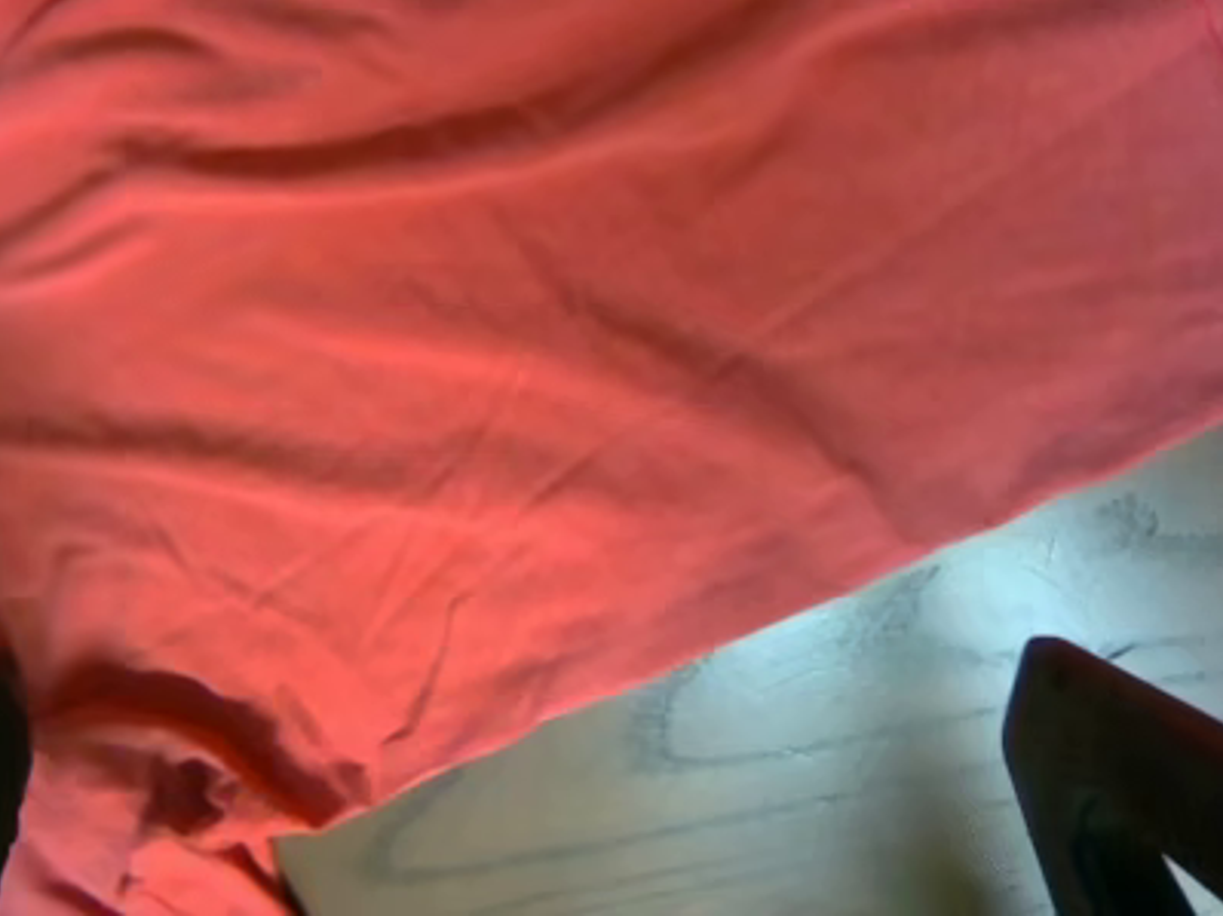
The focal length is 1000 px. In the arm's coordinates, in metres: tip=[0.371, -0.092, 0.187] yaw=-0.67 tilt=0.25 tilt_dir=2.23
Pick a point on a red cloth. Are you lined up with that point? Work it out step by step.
Red cloth: at (350, 258)
Going straight down, the gripper lands at: (689, 235)
Gap right in the picture ~ -0.102 m
Gap up in the picture ~ -0.015 m
Picture right, in the arm's axes = (cos(yaw), sin(yaw)) = (cos(-0.67), sin(-0.67)) = (0.784, -0.621)
Picture up, in the arm's axes = (-sin(yaw), cos(yaw)) = (0.621, 0.784)
Move = gap right * picture right + gap up * picture up = -0.102 * (0.784, -0.621) + (-0.015) * (0.621, 0.784) = (-0.089, 0.052) m
New position = tip + move = (0.371, -0.092) + (-0.089, 0.052) = (0.282, -0.040) m
Distance to move = sqrt((-0.089)**2 + 0.052**2) = 0.103 m
Lined up (within 0.02 m)? 0.103 >= 0.02, so no
